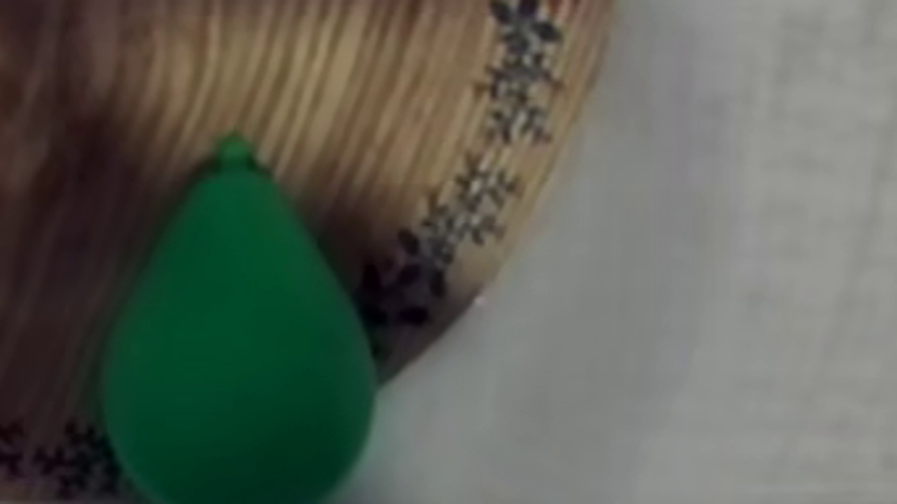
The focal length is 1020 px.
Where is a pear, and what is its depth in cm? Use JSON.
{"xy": [237, 360], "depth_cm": 20.3}
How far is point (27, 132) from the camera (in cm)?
25.1
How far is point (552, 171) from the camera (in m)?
0.25
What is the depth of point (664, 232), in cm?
26.9
